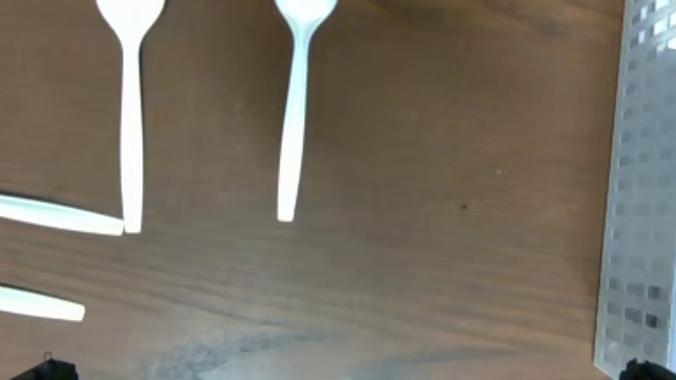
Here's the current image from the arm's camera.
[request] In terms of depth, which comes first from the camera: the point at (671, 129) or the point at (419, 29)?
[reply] The point at (671, 129).
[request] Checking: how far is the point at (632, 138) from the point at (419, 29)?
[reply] Roughly 0.130 m.
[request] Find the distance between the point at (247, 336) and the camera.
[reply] Roughly 0.312 m.
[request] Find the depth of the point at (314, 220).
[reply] Roughly 0.316 m.
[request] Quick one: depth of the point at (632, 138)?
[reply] Roughly 0.304 m.
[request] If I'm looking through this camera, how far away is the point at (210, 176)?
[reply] Roughly 0.314 m.
